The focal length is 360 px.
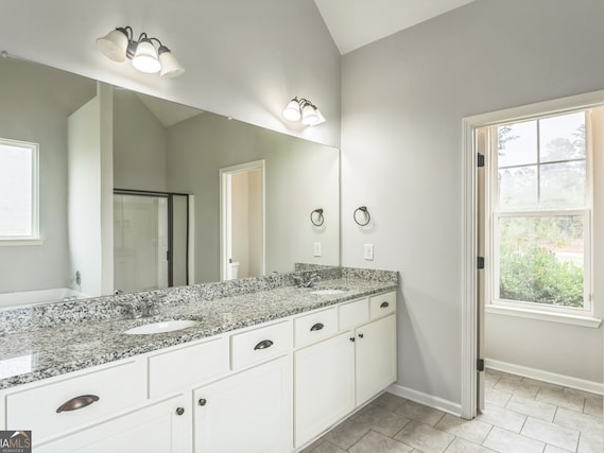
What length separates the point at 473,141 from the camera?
2.34 m

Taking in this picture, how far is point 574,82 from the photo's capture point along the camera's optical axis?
1955 mm

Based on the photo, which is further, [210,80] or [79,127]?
[210,80]

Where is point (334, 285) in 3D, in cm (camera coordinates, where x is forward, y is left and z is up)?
(260, -24, -44)

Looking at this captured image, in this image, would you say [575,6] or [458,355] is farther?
[458,355]

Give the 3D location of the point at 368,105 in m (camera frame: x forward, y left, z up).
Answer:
(2.84, -0.54, 0.97)

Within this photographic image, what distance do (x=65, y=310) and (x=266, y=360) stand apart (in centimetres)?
92

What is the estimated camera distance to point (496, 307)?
3.20 metres

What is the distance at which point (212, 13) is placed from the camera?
2.08 metres

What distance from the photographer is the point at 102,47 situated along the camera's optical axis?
61.6 inches

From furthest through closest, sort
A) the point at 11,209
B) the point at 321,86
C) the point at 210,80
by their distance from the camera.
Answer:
the point at 321,86 > the point at 210,80 > the point at 11,209

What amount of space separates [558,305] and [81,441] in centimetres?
337

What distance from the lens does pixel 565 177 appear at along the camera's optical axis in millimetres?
2894

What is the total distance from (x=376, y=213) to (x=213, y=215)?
1.26 metres

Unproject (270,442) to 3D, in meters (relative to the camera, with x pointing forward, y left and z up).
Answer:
(1.73, 0.15, -1.05)

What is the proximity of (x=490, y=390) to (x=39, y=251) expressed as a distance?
3.12 metres

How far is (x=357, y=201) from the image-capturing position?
288 centimetres

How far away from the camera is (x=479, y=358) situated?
242cm

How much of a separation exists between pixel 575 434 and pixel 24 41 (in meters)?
3.53

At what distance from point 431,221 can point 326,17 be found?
1816 mm

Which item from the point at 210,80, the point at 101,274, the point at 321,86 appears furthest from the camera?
the point at 321,86

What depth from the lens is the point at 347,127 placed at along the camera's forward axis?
297 cm
